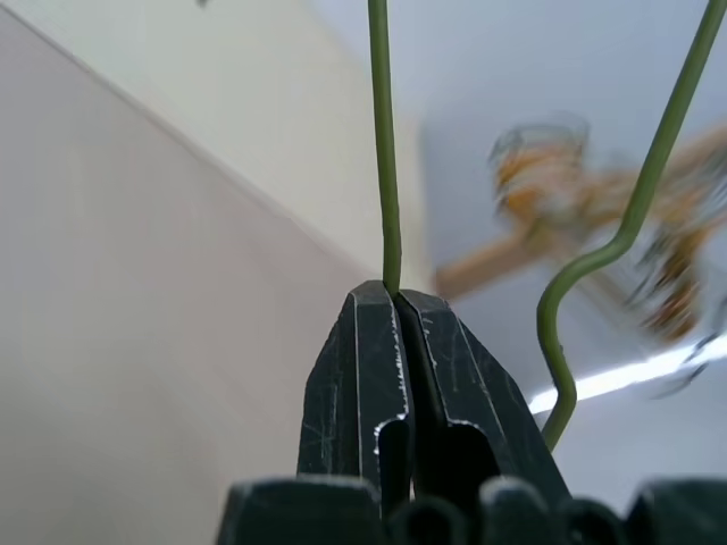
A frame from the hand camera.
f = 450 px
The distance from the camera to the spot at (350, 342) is 7.1 centimetres.
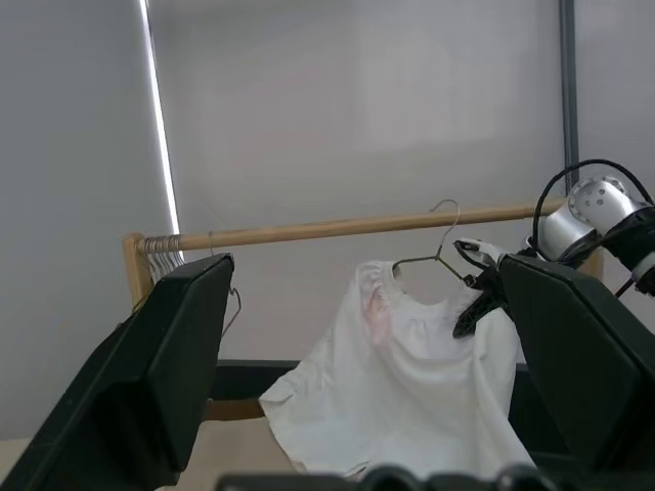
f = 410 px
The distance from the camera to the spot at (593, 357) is 7.0 centimetres.
